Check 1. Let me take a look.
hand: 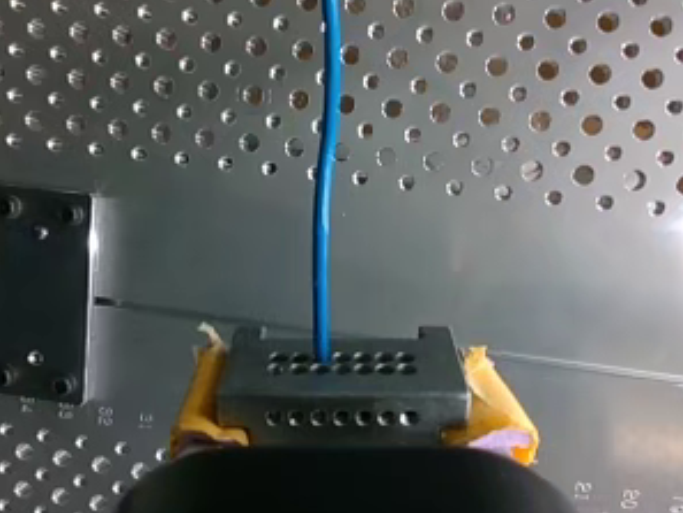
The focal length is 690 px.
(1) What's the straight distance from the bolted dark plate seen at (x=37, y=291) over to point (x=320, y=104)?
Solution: 15.7 cm
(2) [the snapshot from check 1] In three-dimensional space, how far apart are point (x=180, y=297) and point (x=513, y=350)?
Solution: 15.0 cm
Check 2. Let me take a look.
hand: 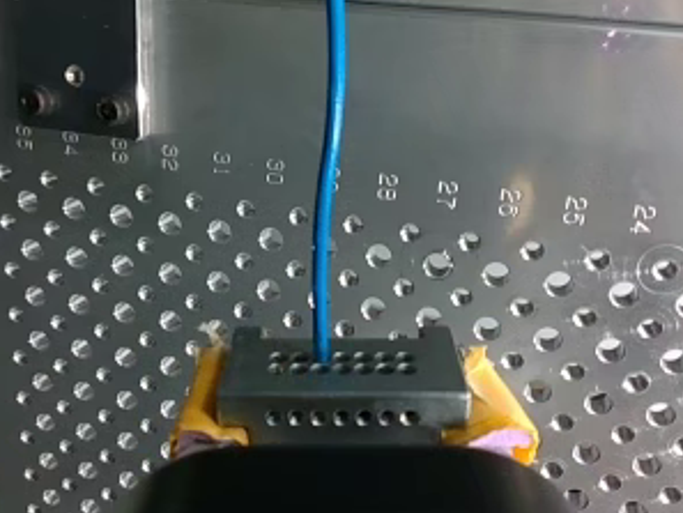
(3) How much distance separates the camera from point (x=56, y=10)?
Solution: 24.0 cm
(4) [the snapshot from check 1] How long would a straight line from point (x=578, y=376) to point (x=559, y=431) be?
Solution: 2.6 cm
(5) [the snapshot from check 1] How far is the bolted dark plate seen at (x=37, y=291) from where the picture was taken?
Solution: 32.0 cm
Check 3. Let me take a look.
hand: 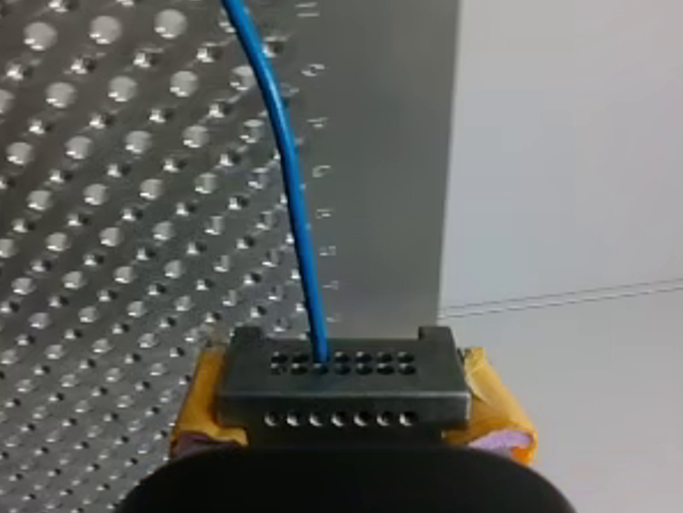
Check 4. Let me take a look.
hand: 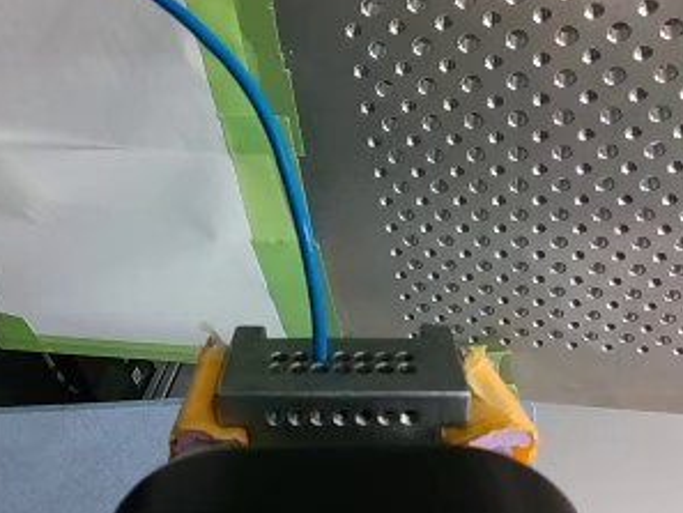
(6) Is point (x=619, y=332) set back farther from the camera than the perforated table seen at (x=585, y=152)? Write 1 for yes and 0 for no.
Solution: 1
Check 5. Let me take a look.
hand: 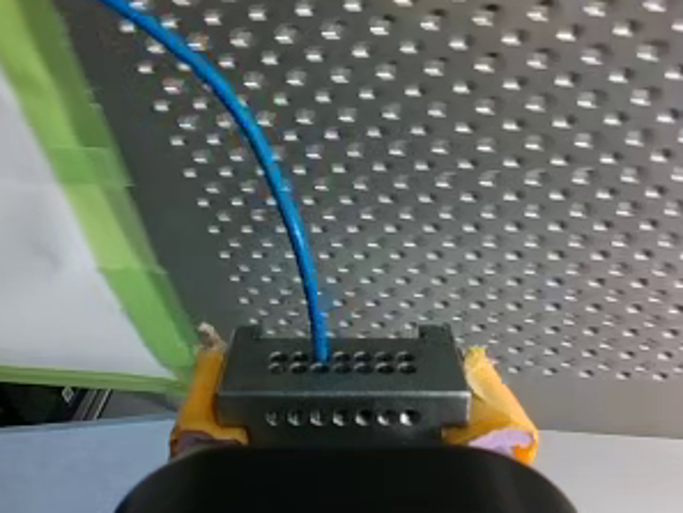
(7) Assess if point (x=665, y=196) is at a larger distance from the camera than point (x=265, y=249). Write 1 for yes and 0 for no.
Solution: 0
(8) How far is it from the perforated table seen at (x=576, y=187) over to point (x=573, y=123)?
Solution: 3.5 cm
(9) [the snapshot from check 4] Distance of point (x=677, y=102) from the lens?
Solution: 30.4 cm
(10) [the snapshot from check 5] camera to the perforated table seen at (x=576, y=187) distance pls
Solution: 31.8 cm
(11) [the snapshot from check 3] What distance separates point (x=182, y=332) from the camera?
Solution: 30.5 cm
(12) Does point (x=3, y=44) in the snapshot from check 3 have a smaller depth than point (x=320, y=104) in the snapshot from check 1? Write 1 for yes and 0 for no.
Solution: 1
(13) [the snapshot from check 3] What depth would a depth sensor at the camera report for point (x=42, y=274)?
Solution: 27.4 cm
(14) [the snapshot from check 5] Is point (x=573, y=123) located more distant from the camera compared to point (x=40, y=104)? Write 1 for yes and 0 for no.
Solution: 0
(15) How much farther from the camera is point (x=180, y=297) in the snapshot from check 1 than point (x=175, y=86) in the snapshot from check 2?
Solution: 7.4 cm
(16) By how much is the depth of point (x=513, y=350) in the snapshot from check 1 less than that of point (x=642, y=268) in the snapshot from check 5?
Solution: 4.8 cm
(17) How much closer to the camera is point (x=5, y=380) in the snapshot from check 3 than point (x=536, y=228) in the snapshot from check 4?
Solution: 6.7 cm
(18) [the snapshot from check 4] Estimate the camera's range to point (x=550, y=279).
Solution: 39.8 cm
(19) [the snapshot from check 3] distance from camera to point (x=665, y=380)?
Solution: 79.1 cm
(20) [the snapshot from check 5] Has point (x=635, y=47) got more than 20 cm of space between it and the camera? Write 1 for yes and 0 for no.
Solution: 1
